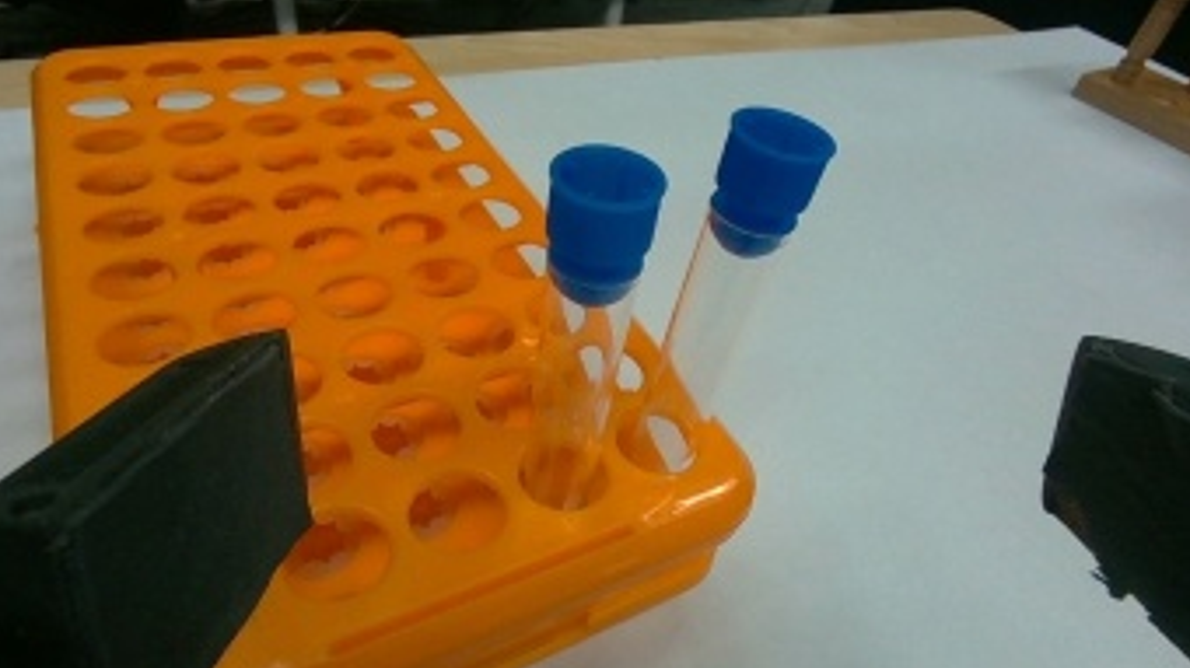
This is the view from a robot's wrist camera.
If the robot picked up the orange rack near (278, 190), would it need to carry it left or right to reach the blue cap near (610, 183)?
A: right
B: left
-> A: right
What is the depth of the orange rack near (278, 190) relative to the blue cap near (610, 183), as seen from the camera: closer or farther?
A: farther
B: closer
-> A: farther
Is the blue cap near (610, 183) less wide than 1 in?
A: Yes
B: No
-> A: Yes
